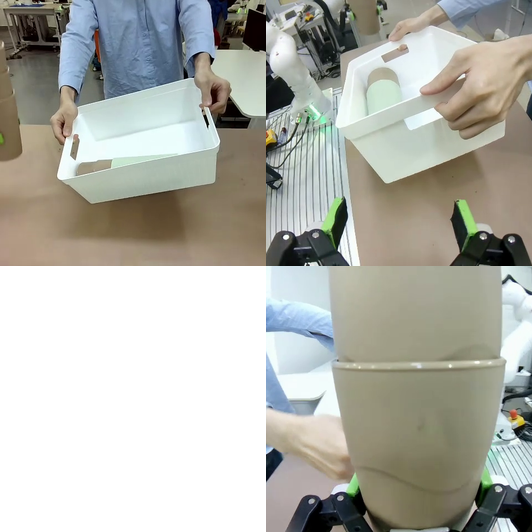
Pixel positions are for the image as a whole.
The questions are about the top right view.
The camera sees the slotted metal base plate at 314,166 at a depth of 29.1 inches.
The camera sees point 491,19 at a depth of 109.0 inches.
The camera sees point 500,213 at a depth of 16.4 inches.
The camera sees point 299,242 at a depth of 3.1 inches.
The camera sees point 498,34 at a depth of 78.8 inches.
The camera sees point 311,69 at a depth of 89.7 inches.
